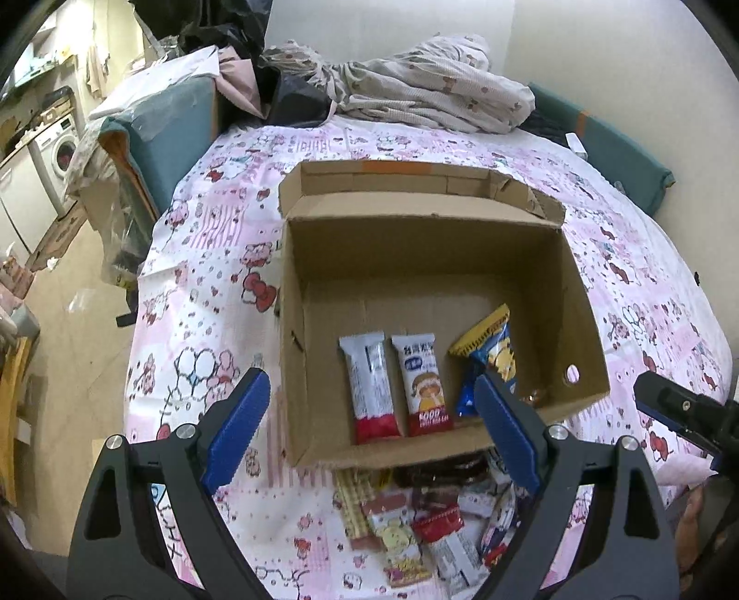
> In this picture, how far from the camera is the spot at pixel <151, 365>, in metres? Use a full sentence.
Relative to the camera, the spot at pixel <151, 365> sits at a depth of 0.255 m.
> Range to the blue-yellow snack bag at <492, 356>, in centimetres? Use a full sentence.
From the viewpoint of this photo, the blue-yellow snack bag at <492, 356> is 24.2 cm away.
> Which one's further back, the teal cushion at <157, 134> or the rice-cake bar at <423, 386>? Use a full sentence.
Between the teal cushion at <157, 134> and the rice-cake bar at <423, 386>, the greater distance from the camera belongs to the teal cushion.
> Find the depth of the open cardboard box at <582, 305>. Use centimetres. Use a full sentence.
The camera is separated from the open cardboard box at <582, 305> by 22.6 cm.
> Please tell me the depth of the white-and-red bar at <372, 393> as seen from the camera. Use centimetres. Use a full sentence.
The z-distance from the camera to the white-and-red bar at <372, 393> is 24.7 cm.
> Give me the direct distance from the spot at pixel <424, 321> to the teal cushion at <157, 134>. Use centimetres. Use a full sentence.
The actual distance between the spot at pixel <424, 321> and the teal cushion at <157, 134> is close to 50.8 cm.
